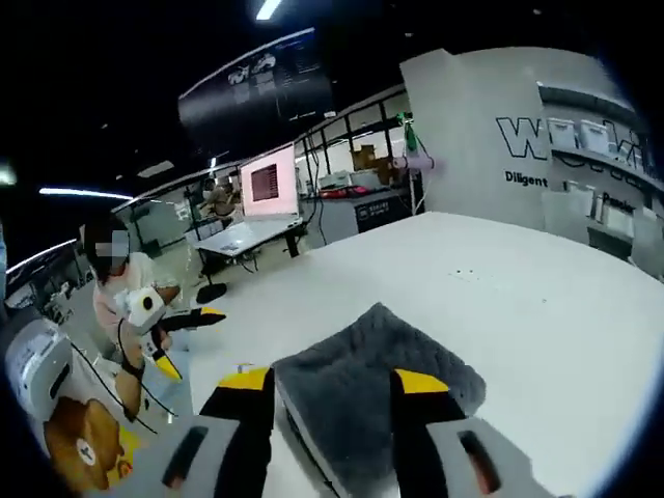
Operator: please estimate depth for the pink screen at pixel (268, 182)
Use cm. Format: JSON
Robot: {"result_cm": 67.9}
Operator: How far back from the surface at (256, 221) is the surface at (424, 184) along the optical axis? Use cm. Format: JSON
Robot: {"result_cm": 174.1}
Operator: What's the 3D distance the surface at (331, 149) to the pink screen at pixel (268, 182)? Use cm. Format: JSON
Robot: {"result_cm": 464.5}
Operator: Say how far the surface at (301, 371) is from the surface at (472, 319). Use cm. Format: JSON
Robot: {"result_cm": 30.1}
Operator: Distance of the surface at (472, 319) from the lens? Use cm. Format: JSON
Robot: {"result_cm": 32.0}
